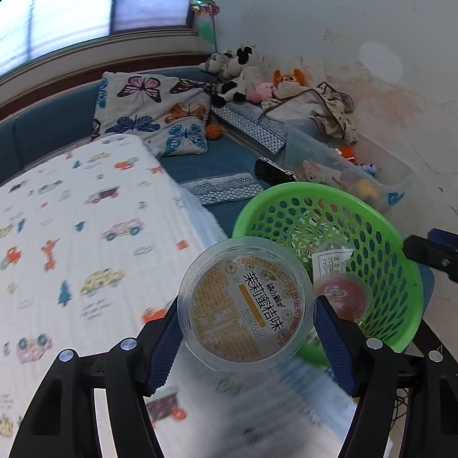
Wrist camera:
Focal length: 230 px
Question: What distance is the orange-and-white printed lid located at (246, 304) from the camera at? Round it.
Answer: Around 11 centimetres.

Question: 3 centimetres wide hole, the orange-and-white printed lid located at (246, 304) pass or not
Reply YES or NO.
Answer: NO.

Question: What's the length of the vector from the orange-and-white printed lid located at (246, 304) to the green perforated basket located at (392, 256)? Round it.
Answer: Around 31 centimetres.

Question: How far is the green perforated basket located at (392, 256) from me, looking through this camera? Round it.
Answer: Around 31 centimetres.

